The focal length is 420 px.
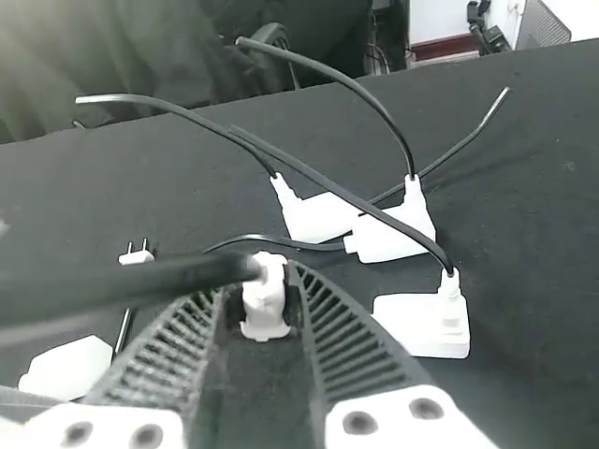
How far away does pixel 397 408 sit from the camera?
78 mm

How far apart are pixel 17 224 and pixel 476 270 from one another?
1.311 ft

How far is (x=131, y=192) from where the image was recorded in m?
0.390

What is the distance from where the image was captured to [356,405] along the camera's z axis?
3.08 inches

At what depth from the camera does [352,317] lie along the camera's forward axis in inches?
4.09

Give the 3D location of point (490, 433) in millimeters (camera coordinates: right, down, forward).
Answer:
(91, 100, 198)

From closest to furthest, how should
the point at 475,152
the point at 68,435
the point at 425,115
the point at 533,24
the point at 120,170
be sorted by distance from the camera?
the point at 68,435
the point at 475,152
the point at 425,115
the point at 120,170
the point at 533,24

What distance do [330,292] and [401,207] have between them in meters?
0.167

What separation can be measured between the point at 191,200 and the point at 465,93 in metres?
0.248

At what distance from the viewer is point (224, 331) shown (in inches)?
4.05

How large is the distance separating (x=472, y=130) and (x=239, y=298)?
0.276m

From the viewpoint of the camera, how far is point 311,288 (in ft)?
0.385

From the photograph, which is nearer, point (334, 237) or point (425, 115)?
point (334, 237)

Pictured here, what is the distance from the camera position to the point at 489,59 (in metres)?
0.380

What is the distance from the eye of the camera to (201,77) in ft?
1.676

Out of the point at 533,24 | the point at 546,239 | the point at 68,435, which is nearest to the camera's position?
the point at 68,435

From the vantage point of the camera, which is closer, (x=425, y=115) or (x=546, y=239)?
(x=546, y=239)

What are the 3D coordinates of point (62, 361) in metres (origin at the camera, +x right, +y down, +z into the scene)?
(-0.142, 0.088, 0.261)

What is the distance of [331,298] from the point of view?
11.1 centimetres

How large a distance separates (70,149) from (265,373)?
362 millimetres

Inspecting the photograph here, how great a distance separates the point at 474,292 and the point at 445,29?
129.6cm

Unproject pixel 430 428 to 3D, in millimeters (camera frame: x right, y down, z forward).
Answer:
(24, 36, 74)

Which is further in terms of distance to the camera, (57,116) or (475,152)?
(57,116)
